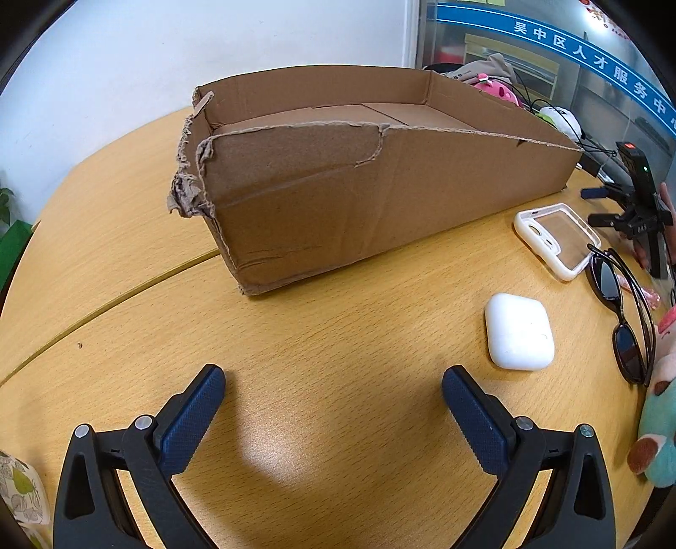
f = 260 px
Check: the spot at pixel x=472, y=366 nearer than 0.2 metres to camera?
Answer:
yes
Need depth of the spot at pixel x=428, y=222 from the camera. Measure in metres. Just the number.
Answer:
0.142
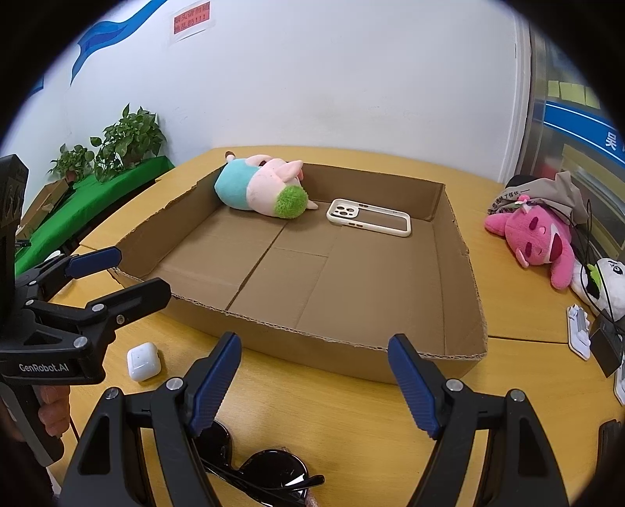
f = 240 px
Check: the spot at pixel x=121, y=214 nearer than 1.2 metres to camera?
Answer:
yes
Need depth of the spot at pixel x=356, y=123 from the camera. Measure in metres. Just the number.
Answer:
0.776
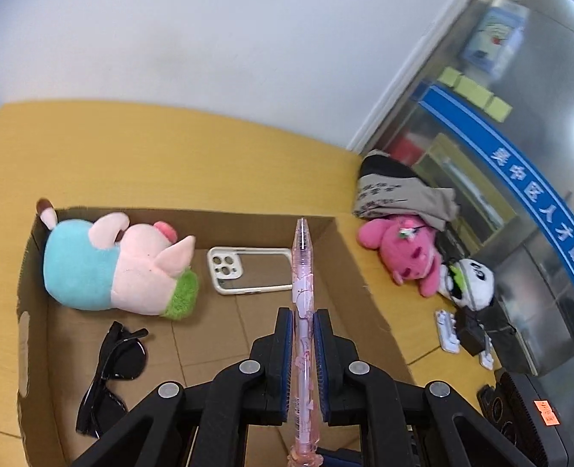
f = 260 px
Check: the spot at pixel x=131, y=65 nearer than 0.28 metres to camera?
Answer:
no
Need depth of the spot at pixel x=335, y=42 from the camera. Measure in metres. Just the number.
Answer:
0.638
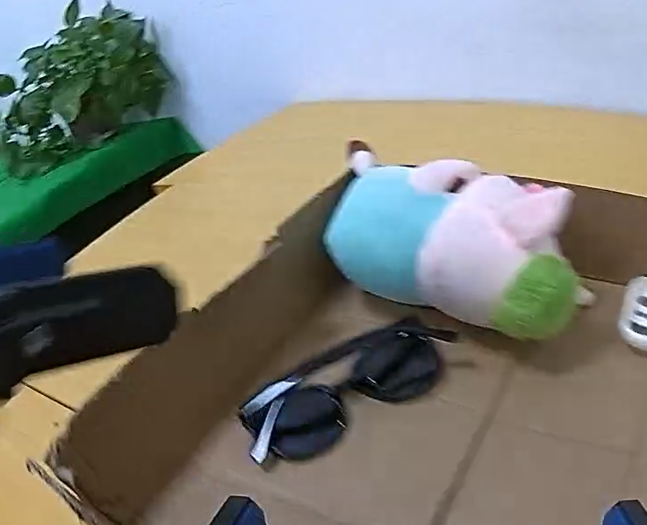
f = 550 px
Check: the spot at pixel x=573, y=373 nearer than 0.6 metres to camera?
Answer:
yes
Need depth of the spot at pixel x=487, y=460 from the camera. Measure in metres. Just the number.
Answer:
0.273
